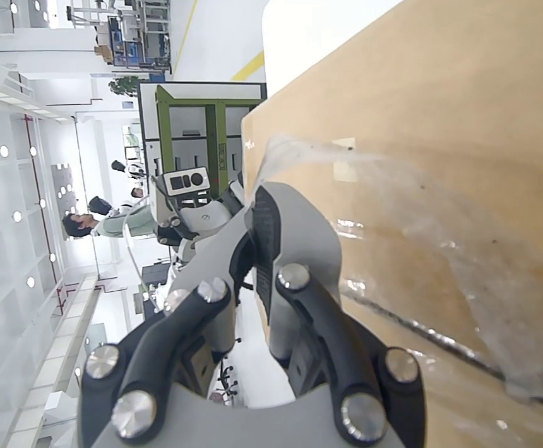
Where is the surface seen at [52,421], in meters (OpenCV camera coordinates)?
(-4.012, 3.628, 5.206)

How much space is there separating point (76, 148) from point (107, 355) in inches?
301.31

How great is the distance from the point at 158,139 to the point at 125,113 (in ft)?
17.241

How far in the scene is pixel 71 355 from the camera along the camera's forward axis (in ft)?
19.478

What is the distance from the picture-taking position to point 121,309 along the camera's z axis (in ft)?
20.803

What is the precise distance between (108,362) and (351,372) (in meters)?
0.054

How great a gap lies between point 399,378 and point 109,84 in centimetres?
747.8

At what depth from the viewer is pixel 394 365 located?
0.227 ft

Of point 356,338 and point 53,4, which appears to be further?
point 53,4

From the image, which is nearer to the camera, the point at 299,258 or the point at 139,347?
the point at 139,347

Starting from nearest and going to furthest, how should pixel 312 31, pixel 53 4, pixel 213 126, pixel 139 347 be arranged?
pixel 139 347, pixel 312 31, pixel 213 126, pixel 53 4

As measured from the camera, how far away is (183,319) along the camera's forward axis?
76 mm

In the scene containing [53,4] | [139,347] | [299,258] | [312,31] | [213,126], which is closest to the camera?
[139,347]

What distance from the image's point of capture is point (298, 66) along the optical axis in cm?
47.0

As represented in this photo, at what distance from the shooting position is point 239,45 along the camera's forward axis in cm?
253.3

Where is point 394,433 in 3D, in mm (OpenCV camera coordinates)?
(23, 40, 57)

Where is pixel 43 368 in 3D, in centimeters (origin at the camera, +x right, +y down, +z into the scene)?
(-454.9, 290.2, 569.3)

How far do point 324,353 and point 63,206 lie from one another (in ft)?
25.616

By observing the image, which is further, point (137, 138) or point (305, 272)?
point (137, 138)

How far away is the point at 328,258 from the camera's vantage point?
0.096 meters

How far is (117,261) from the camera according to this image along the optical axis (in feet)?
20.674

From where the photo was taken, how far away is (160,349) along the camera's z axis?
68mm

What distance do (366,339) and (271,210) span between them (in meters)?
0.050
